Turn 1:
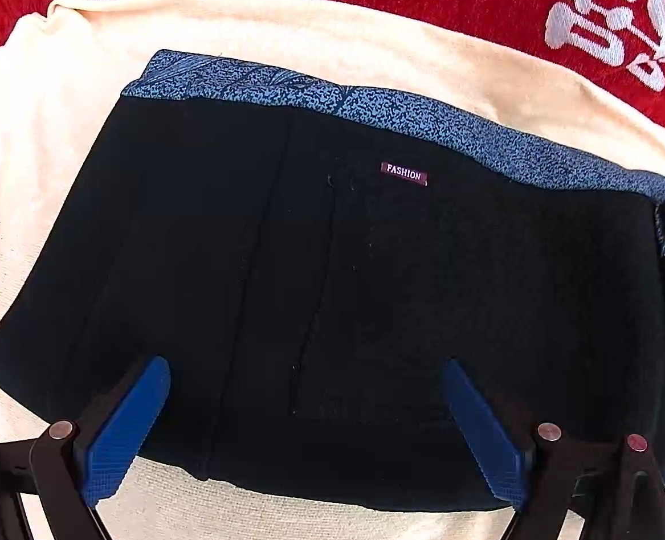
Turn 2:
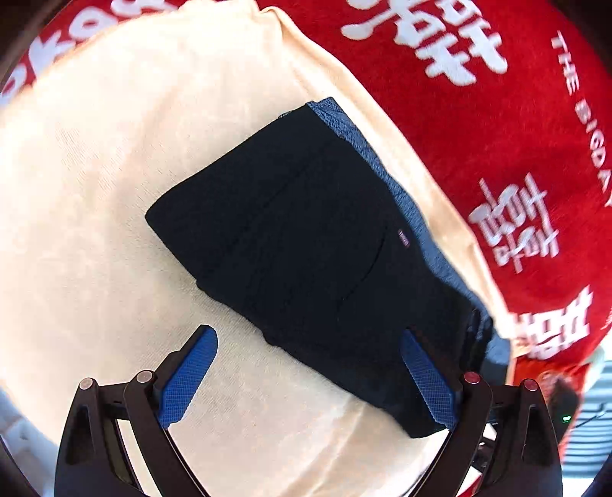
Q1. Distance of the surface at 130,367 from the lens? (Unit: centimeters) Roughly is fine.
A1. About 15 centimetres.

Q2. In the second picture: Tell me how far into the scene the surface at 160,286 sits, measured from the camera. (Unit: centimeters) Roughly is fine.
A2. About 18 centimetres.

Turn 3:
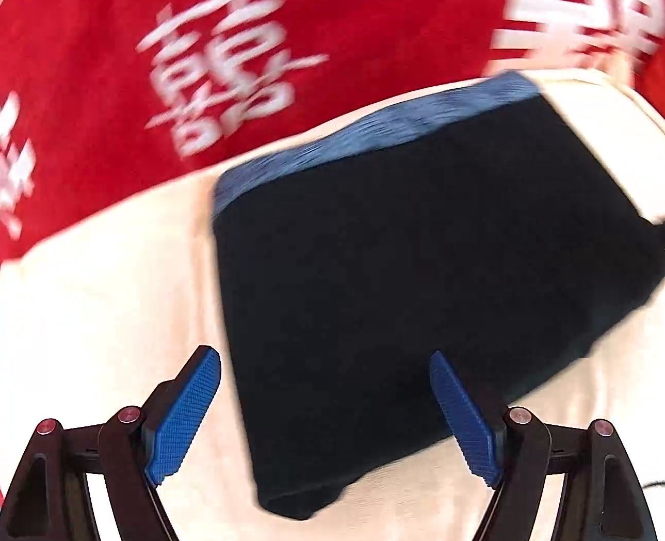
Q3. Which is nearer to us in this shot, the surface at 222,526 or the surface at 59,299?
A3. The surface at 222,526.

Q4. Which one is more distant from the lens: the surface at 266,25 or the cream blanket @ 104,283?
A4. The cream blanket @ 104,283.

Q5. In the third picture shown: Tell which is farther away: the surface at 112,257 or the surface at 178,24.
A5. The surface at 112,257.

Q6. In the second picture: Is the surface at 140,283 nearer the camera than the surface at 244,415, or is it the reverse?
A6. The surface at 140,283.

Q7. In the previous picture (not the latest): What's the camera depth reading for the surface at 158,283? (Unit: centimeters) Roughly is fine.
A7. About 18 centimetres.

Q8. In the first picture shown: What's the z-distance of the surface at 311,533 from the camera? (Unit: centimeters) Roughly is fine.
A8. About 16 centimetres.

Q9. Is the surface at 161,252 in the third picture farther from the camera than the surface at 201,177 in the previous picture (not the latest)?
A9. Yes.

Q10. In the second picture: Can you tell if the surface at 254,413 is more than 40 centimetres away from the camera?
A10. No.

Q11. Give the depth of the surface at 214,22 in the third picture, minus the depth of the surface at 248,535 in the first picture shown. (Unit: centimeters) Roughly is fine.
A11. 3 centimetres.

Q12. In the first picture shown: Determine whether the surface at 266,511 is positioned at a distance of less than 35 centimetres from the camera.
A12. Yes.

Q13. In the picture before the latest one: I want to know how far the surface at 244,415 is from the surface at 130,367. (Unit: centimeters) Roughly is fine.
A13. About 12 centimetres.

